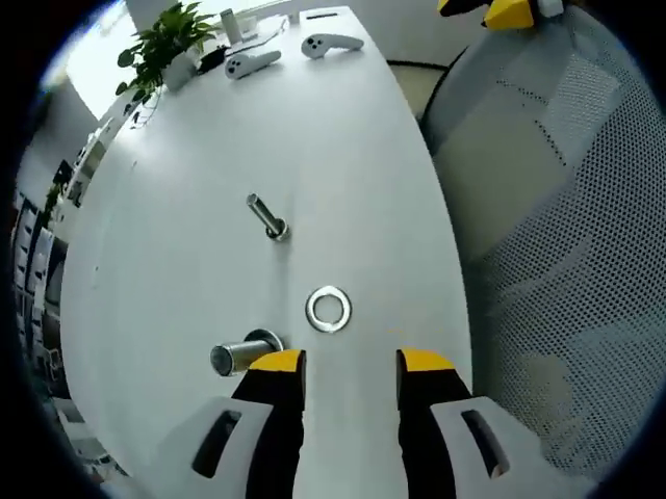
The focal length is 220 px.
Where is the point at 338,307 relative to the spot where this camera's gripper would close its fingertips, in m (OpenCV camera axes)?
(-0.003, -0.008, 0.046)

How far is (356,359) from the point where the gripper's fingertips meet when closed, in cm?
4.6

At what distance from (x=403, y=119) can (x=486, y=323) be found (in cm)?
24.9

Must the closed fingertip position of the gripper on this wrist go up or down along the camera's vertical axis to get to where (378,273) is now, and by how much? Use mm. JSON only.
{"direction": "up", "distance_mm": 34}

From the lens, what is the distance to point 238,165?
0.757 ft

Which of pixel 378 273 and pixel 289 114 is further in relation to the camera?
pixel 289 114

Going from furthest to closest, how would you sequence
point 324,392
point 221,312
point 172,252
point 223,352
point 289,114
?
point 289,114 → point 172,252 → point 221,312 → point 324,392 → point 223,352

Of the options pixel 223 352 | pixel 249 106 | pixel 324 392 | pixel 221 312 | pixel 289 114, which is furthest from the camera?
pixel 249 106

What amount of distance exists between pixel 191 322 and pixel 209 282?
48 mm

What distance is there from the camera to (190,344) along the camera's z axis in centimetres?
16.7

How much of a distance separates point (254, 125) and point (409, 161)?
22.0cm

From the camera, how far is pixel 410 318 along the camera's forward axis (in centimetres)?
16.3

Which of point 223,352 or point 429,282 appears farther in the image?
point 429,282

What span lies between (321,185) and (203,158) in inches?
7.80

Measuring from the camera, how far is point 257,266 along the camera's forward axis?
187mm

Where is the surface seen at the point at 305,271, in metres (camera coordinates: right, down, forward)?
(-0.034, 0.016, 0.182)

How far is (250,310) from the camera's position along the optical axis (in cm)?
17.4

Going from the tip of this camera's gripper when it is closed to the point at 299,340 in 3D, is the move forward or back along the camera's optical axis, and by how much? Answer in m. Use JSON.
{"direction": "forward", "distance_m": 0.040}

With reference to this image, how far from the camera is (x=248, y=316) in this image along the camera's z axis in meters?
0.17

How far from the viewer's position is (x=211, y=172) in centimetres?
23.4

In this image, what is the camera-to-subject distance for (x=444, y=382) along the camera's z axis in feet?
0.23

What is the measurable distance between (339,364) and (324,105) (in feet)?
1.01

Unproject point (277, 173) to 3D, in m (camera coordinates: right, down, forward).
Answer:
(-0.074, -0.086, 0.219)

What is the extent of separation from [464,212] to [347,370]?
18.2cm

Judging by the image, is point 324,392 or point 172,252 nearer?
point 324,392

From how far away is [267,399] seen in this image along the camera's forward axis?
6.3cm

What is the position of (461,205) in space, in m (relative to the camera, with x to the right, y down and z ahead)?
(0.118, -0.049, 0.200)
